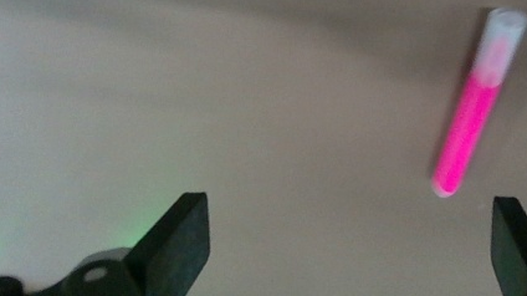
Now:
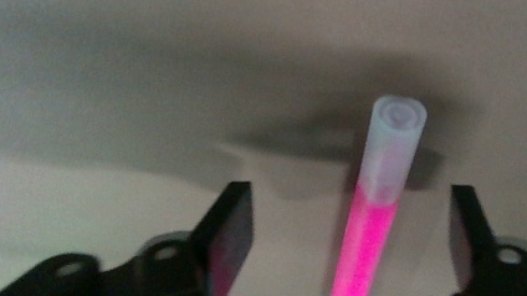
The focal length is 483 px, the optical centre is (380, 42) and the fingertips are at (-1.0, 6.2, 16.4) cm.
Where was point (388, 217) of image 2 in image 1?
[493, 95]
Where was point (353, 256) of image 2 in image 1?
[462, 128]
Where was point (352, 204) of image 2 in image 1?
[465, 86]
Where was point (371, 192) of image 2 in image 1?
[481, 76]
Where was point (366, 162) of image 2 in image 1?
[480, 53]
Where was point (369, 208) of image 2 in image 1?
[479, 88]
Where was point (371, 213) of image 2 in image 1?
[480, 92]
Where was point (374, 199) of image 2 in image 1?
[484, 82]
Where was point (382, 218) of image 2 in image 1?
[488, 96]
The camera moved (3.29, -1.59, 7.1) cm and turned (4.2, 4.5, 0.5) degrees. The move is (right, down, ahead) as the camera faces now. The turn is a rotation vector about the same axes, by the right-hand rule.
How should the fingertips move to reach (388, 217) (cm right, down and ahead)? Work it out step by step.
In image 1: (493, 95)
Lens distortion: small
With the camera's turn undone = (493, 95) rotated by (-4.2, -4.5, -0.5) degrees = (455, 129)
Shift in y = 129 - 217 = -88 px
Pixels from centre = 129 - 42 = 87 px
Depth = (focal length * move down - pixels from centre * move ahead) / shift = (483 * (-1.59) - 87 * 7.1) / (-88) = (-767.97 - 617.7) / (-88) = -1385.67 / (-88) = 15.7 cm
Right of the camera = (x - centre x) * depth / focal length = (388 - 380) * 15.7 / 483 = 0.3 cm
Down from the camera = (y - centre y) * depth / focal length = (217 - 42) * 15.7 / 483 = 5.7 cm
From the fingertips = (right, down, depth) - fingertips = (0.3, 5.7, 15.7) - (-1.0, 6.2, 16.4) = (1.3, -0.5, -0.7) cm
Between the fingers? yes
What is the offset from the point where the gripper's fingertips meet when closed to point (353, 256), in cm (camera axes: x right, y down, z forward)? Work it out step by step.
In image 1: (462, 128)
Lens distortion: small
With the camera's turn undone = (462, 128) rotated by (-4.2, -4.5, -0.5) degrees = (425, 163)
Shift in y = 163 - 256 = -93 px
Pixels from centre = 163 - 42 = 121 px
Depth = (focal length * move down - pixels from centre * move ahead) / shift = (483 * (-1.59) - 121 * 7.1) / (-93) = (-767.97 - 859.1) / (-93) = -1627.07 / (-93) = 17.5 cm
Right of the camera = (x - centre x) * depth / focal length = (353 - 380) * 17.5 / 483 = -1.0 cm
Down from the camera = (y - centre y) * depth / focal length = (256 - 42) * 17.5 / 483 = 7.8 cm
From the fingertips = (right, down, depth) - fingertips = (-1.0, 7.8, 17.5) - (-1.0, 6.2, 16.4) = (0.0, 1.6, 1.1) cm
Between the fingers? maybe
